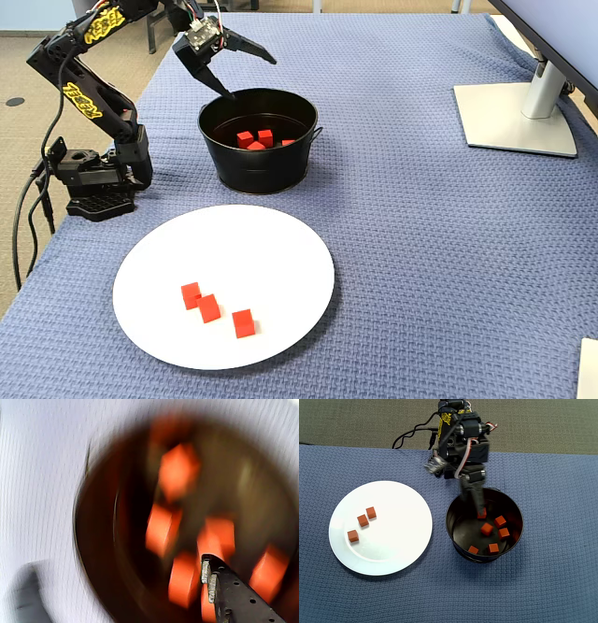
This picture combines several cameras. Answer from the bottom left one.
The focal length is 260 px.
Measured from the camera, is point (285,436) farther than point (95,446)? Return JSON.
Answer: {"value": false}
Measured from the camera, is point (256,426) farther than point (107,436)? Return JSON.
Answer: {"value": false}
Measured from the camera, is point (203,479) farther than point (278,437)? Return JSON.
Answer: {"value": true}
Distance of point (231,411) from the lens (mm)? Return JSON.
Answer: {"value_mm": 224}
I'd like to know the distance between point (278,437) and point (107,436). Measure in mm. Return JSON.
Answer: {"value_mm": 176}
